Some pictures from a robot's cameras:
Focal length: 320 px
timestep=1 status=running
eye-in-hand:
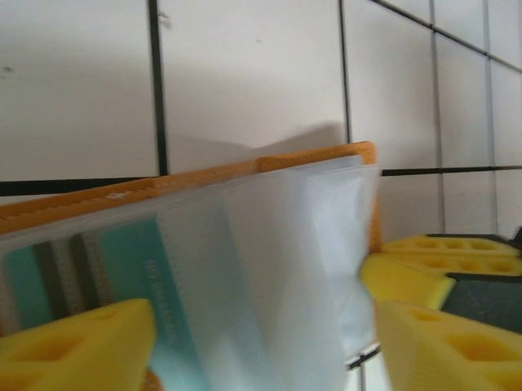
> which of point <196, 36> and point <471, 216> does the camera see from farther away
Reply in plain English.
Between point <196, 36> and point <471, 216>, the greater distance from the camera belongs to point <471, 216>.
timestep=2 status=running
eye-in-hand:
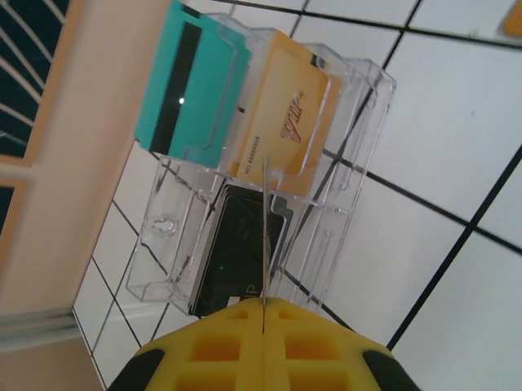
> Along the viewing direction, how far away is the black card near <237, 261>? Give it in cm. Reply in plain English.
The black card near <237, 261> is at a depth of 22 cm.
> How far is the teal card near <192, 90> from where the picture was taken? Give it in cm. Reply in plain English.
The teal card near <192, 90> has a depth from the camera of 21 cm.
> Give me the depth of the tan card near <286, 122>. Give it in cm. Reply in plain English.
The depth of the tan card near <286, 122> is 21 cm.
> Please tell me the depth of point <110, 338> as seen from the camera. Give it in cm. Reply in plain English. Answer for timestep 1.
The depth of point <110, 338> is 7 cm.
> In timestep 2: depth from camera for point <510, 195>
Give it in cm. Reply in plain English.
The camera sees point <510, 195> at a depth of 17 cm.
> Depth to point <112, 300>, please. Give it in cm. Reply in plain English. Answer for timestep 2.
Seen from the camera, point <112, 300> lies at a depth of 44 cm.
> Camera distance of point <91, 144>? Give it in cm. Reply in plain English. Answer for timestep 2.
Point <91, 144> sits 45 cm from the camera.
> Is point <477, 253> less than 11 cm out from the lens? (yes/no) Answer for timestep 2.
No
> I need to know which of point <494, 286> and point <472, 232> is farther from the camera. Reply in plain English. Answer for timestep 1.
Comparing how far point <494, 286> and point <472, 232> are from the camera, the farther is point <472, 232>.
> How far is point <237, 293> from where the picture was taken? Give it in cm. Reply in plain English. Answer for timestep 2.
The z-distance from the camera to point <237, 293> is 22 cm.
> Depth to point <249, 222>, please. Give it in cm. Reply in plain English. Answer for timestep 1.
The distance between the camera and point <249, 222> comes out to 12 cm.
